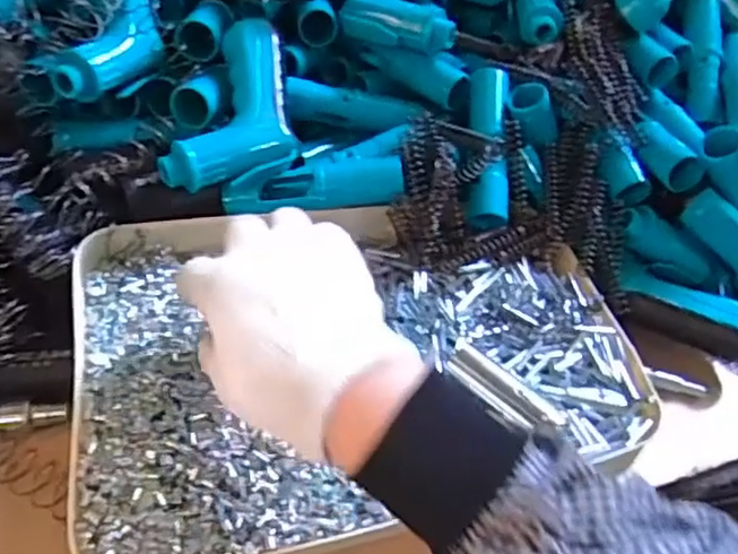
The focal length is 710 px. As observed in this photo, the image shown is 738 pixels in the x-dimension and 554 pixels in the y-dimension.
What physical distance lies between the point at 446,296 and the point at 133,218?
0.209m

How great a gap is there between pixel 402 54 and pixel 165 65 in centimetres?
17.7

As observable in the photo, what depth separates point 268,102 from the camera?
0.473 metres

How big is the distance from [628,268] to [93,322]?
36.3 centimetres

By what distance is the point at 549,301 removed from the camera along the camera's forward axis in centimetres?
48.1

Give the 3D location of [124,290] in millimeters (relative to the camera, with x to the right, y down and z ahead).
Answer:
(-152, 8, 451)

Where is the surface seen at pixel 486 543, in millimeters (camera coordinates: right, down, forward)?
(45, 100, 272)

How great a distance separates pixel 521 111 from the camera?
52.0cm

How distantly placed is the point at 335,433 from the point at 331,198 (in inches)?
8.70

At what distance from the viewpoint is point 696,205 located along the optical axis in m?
0.504

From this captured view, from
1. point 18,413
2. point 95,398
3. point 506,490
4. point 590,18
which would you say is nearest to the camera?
point 506,490

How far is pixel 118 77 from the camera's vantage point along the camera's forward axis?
1.550 ft

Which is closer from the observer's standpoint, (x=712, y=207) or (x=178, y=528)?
(x=178, y=528)

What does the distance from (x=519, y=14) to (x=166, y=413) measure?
0.411 metres

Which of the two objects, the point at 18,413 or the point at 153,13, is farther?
the point at 153,13

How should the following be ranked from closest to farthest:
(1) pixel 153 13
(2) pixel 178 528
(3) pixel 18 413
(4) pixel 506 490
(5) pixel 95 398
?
(4) pixel 506 490 < (2) pixel 178 528 < (5) pixel 95 398 < (3) pixel 18 413 < (1) pixel 153 13

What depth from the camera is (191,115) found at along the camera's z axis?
1.593 ft

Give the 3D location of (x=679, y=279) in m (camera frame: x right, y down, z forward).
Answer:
(0.234, 0.002, 0.529)

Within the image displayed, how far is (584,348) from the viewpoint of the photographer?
17.78 inches

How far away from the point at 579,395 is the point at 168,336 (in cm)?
24.4

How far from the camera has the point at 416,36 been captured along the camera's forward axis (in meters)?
0.526

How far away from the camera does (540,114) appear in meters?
0.519

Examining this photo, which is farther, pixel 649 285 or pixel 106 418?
pixel 649 285
